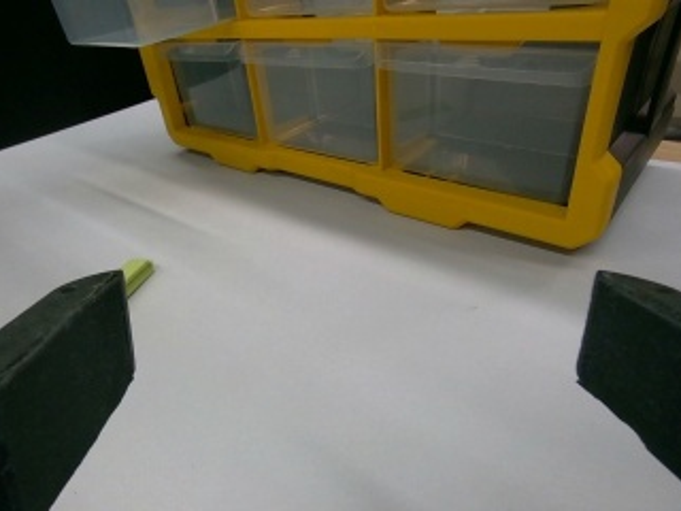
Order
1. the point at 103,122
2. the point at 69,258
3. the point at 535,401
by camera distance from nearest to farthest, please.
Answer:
the point at 535,401 → the point at 69,258 → the point at 103,122

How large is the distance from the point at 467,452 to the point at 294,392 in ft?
0.233

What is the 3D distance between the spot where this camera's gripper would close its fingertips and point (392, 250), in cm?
16.6

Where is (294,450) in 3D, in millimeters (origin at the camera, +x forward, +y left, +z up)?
(172, 17, -73)

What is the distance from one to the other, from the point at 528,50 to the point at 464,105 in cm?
4.8

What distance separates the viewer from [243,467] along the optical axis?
6.59 inches

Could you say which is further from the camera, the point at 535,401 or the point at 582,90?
the point at 582,90

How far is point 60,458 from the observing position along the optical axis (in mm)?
67

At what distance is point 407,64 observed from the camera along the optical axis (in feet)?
0.848

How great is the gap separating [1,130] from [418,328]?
95.9 cm

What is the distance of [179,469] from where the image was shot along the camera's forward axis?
16.9 centimetres

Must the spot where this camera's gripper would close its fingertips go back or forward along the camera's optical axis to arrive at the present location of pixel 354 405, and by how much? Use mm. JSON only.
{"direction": "forward", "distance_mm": 73}

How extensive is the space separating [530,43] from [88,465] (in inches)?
10.47

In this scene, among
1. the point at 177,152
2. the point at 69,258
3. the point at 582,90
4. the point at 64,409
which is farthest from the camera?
the point at 177,152

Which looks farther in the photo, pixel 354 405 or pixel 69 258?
pixel 69 258

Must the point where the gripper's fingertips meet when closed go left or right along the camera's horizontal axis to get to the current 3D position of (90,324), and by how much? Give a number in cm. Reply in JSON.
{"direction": "left", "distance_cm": 4.4}

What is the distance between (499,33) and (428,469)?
19.6cm

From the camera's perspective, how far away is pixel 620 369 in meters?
0.087

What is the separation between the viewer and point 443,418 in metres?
0.177

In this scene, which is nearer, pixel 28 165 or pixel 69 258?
pixel 69 258

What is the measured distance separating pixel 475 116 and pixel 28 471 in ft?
0.847

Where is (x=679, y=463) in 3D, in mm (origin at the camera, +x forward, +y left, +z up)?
(78, -55, -34)

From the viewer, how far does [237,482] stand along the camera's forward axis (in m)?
0.163

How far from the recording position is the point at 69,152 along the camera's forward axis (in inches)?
20.13

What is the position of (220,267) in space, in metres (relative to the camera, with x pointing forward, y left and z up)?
(0.280, 0.074, -0.007)

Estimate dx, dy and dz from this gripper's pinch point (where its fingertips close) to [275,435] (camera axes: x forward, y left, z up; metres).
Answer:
(0.065, 0.027, -0.063)

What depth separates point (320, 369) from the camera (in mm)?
204
